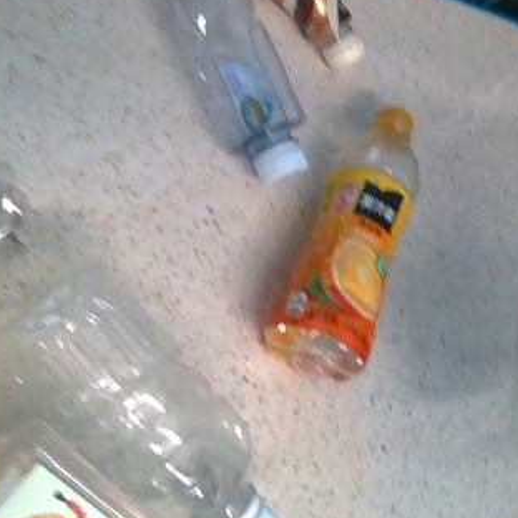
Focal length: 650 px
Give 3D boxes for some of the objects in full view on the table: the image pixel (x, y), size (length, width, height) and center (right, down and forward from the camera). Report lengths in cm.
- orange juice bottle: [322, 321], [20.3, 5.4, 6.2], [5.6, -2.4, 42.2] cm

